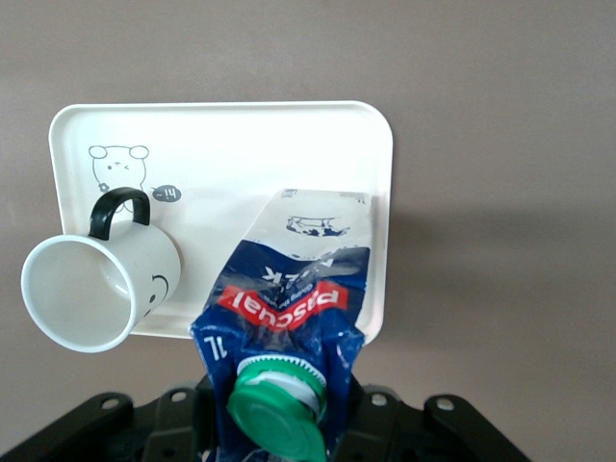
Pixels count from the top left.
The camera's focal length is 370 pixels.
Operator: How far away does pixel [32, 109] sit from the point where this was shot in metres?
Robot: 0.343
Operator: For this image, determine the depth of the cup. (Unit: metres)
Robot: 0.346
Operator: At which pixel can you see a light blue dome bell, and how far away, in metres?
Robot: No light blue dome bell in this image
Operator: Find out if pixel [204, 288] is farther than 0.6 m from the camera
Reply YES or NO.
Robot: NO
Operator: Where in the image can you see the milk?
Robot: [283, 327]
